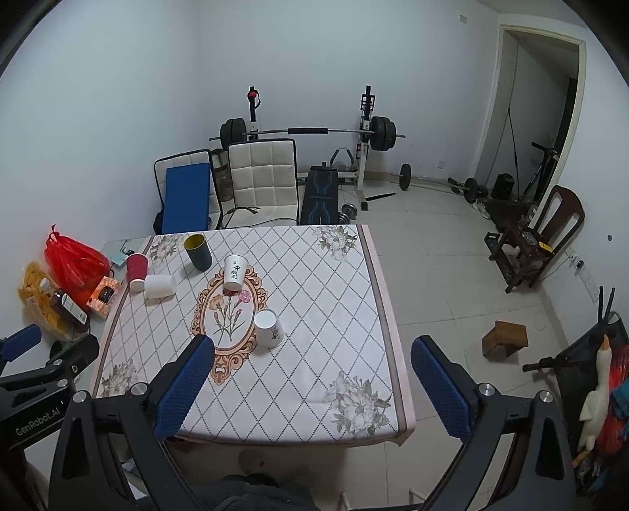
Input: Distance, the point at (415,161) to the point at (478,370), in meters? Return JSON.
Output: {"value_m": 2.16}
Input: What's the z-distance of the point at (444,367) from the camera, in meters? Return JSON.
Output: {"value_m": 0.08}
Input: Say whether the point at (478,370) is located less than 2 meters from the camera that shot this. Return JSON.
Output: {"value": true}
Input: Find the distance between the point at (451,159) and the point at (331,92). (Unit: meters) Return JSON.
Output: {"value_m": 1.54}
